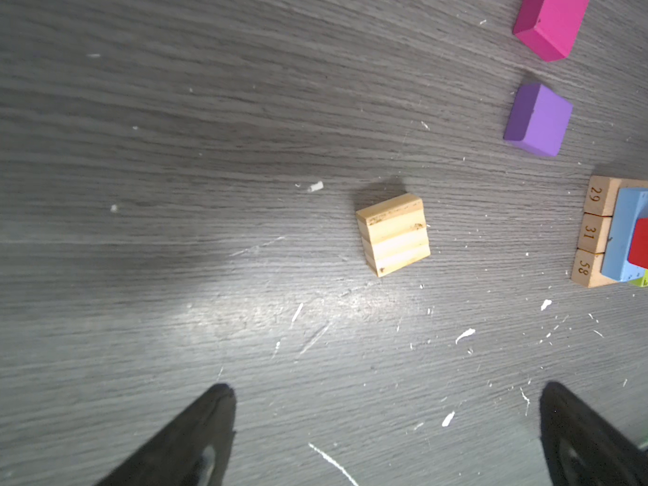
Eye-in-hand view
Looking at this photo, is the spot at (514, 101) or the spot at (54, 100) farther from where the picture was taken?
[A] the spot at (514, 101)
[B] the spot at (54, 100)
[A]
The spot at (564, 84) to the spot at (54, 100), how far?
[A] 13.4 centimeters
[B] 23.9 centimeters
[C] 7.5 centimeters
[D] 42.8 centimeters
[B]
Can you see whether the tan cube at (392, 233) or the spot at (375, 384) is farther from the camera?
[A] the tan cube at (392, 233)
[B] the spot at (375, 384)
[B]
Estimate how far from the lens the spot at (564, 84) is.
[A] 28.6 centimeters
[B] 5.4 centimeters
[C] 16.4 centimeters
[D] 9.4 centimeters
[C]
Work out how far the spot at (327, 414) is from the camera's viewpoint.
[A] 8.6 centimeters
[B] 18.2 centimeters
[B]
